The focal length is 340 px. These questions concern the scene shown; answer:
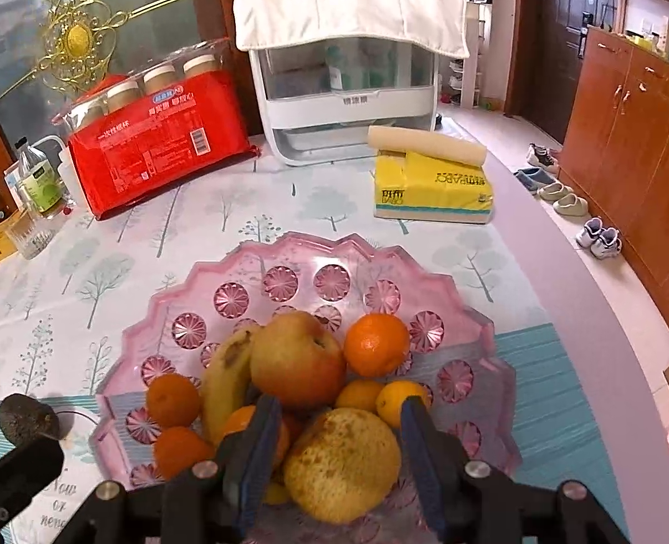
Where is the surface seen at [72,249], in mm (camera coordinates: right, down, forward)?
(-436, -54, 442)

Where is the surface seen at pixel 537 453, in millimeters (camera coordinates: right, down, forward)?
(157, 133, 198)

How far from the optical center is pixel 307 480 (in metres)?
0.155

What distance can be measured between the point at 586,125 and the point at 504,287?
6.206 feet

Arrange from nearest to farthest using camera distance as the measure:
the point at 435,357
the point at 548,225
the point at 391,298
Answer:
the point at 435,357
the point at 391,298
the point at 548,225

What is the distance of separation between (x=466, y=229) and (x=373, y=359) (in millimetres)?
232

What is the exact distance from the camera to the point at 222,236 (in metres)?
0.402

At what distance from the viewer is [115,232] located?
1.477ft

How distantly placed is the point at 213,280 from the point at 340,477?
0.183 meters

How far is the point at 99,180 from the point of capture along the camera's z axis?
437 millimetres

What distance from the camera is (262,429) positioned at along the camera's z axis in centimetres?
9.3

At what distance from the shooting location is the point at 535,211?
396mm

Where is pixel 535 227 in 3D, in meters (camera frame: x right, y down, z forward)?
(0.252, -0.063, 0.374)

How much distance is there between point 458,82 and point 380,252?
310.3cm

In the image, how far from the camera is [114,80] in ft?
1.383

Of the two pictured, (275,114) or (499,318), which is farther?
(275,114)

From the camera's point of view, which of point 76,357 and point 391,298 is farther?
point 76,357

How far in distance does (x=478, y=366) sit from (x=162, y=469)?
0.213 m

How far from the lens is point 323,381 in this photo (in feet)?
0.674

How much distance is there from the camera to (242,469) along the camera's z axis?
73mm

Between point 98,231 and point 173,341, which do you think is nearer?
point 173,341

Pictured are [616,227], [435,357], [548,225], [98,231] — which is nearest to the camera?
[435,357]

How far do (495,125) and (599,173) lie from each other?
1.207m
